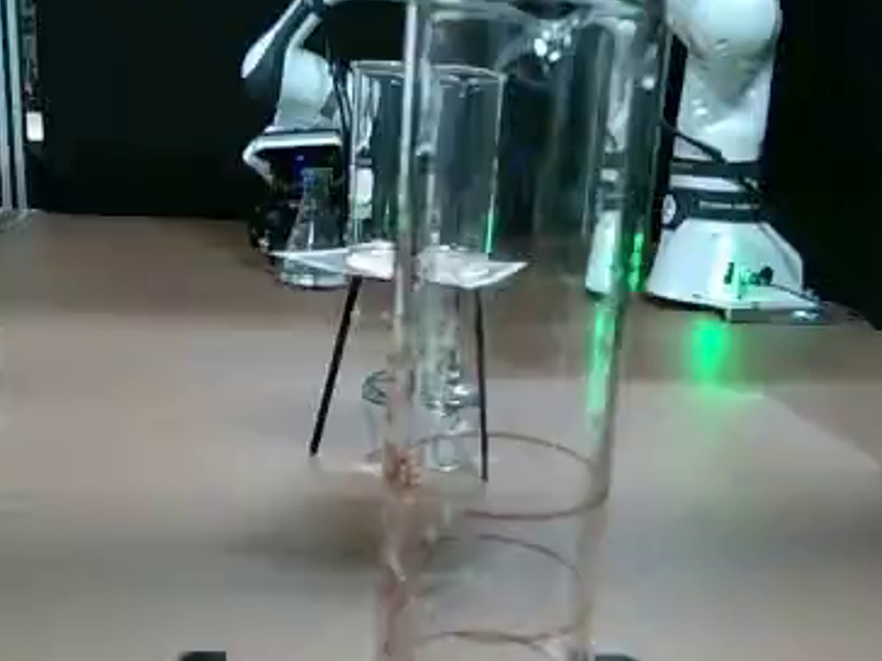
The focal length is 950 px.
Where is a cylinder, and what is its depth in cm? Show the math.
Location: (494, 496)
Endpoints: (384, 459), (608, 471)
Size in pixels = sqrt((608 - 384)^2 + (471 - 459)^2) = 224 px
Physical size ≈ 2.9 cm
Distance = focal length * physical size / size in pixels = 950 * 2.9 / 224 = 12.3 cm
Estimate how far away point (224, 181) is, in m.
1.71
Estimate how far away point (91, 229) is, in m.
1.52
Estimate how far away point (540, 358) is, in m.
0.12
